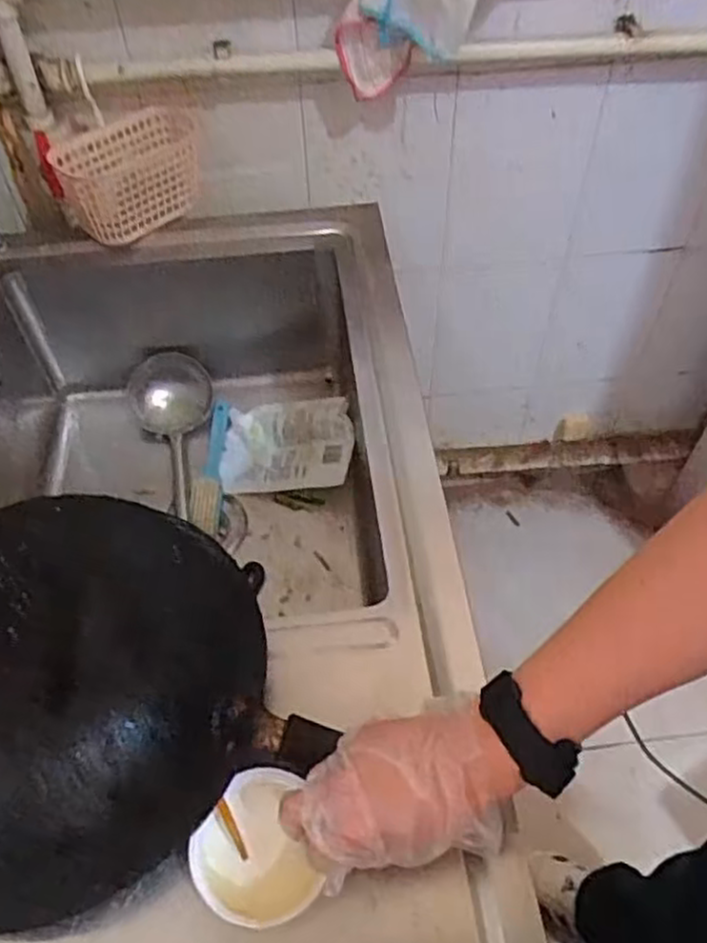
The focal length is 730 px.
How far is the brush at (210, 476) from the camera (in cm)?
98.9
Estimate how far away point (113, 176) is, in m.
0.86
